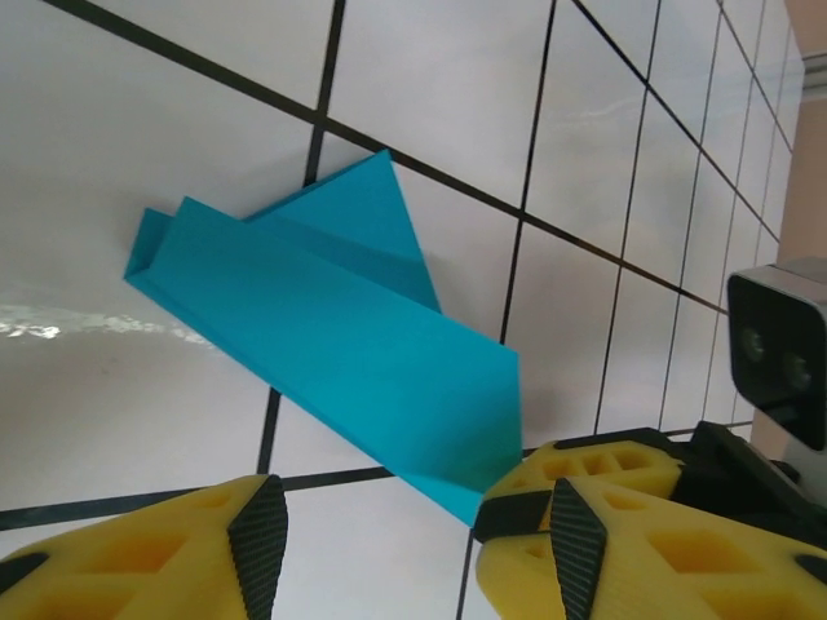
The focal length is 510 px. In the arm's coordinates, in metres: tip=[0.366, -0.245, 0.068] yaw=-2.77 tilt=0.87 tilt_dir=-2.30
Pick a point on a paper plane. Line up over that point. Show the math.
Paper plane: pixel (337, 336)
Where the gripper would land: (257, 426)
Error right in the picture ~ 0.014 m
Error up in the picture ~ 0.025 m
Picture right, in the arm's axes = (cos(yaw), sin(yaw)) = (cos(-2.77), sin(-2.77)) = (-0.932, -0.363)
Picture up, in the arm's axes = (-sin(yaw), cos(yaw)) = (0.363, -0.932)
Move = error right * picture right + error up * picture up = 0.014 * (-0.932, -0.363) + 0.025 * (0.363, -0.932) = (-0.004, -0.028) m
New position = tip + move = (0.366, -0.245) + (-0.004, -0.028) = (0.362, -0.273) m
Length of the move = sqrt((-0.004)**2 + (-0.028)**2) = 0.028 m
Lined up already (within 0.02 m)? 0.028 >= 0.02, so no
